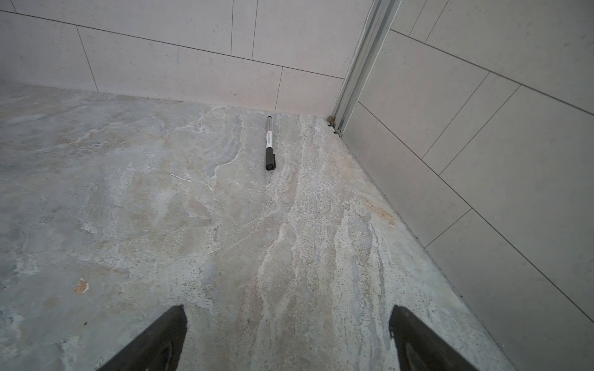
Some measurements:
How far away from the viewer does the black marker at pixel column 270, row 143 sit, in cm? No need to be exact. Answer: I'd say 33 cm.
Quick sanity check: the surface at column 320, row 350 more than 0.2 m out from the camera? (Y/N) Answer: N
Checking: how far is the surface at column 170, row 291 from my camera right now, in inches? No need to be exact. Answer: Close to 6 in.
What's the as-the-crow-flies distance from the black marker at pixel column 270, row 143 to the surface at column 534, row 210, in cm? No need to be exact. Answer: About 31 cm, straight-line.
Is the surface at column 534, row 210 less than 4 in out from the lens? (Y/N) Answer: N
